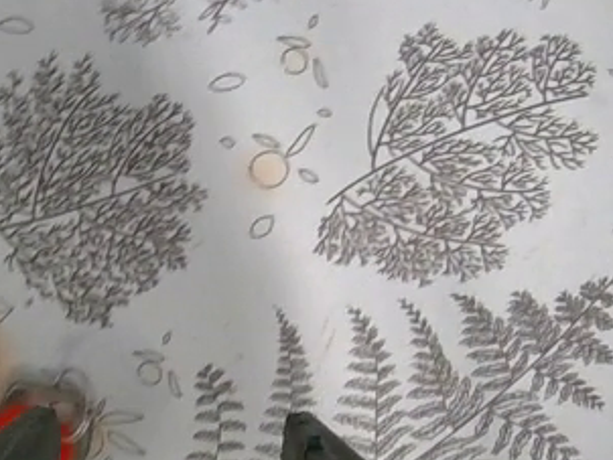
I need to know: is the point at (x=187, y=381) over 0.12 metres from the camera? (Y/N)
Y
Give me the range from the camera to the point at (x=553, y=414). [metres]
0.206 metres
How far back from the lens is the point at (x=573, y=278)? [metres]
0.205 metres
Tell me the distance from the viewpoint to the point at (x=254, y=264). [metres]
0.193 metres
From the camera, how far is the point at (x=435, y=221)? [metres]
0.200 metres
Where along the depth axis is the point at (x=526, y=29), counting from the camera? [metres]
0.201 metres
